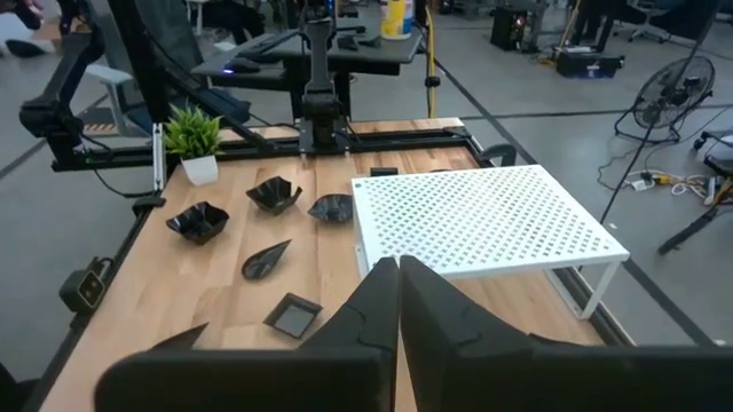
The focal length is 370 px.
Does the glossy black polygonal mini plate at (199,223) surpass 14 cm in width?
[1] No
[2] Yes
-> 1
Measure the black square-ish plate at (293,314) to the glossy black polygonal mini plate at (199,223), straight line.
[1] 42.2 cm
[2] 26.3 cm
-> 2
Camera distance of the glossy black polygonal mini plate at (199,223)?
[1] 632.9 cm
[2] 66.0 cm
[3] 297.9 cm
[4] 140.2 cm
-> 2
